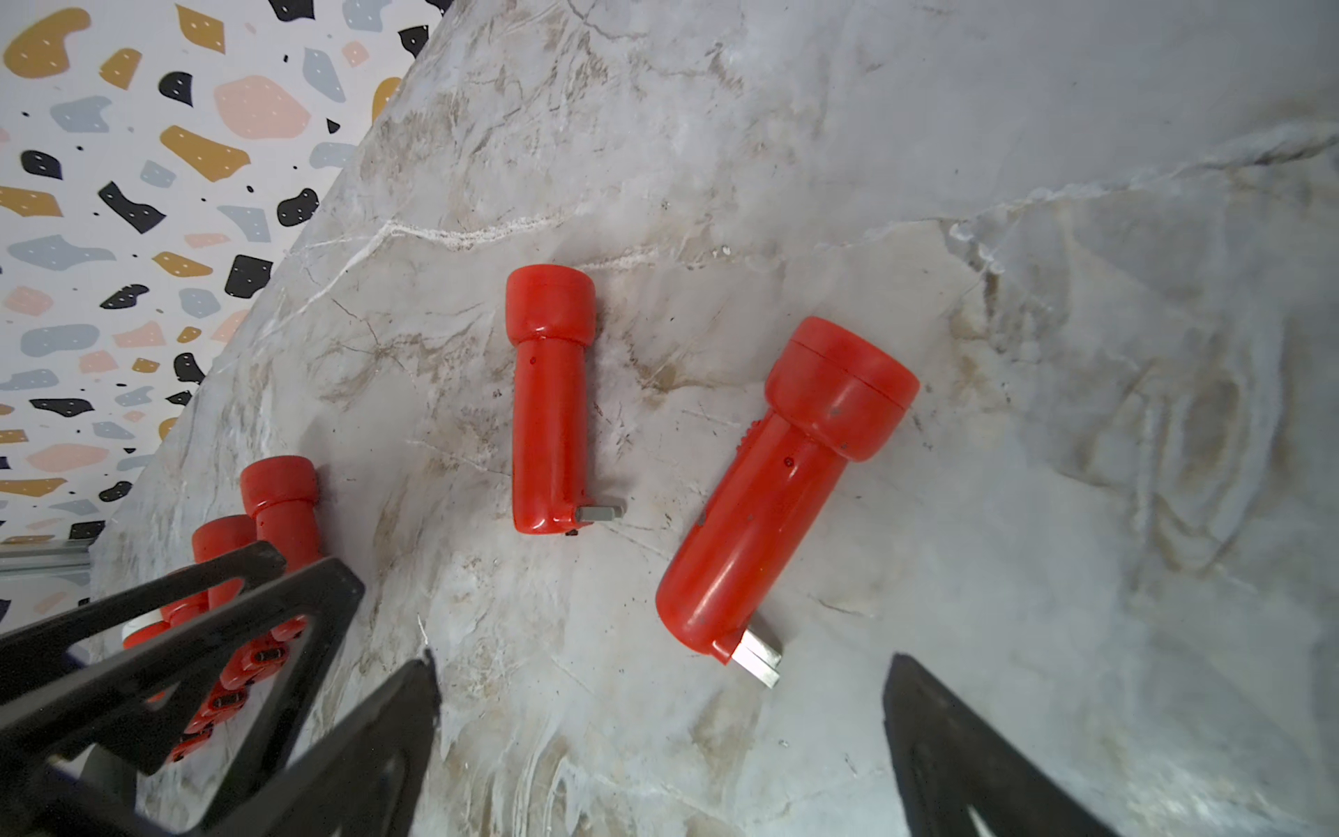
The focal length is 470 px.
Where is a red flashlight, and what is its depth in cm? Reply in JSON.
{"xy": [839, 390], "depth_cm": 14.7}
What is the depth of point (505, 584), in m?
0.265
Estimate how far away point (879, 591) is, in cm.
17.3
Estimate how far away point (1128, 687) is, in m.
0.138
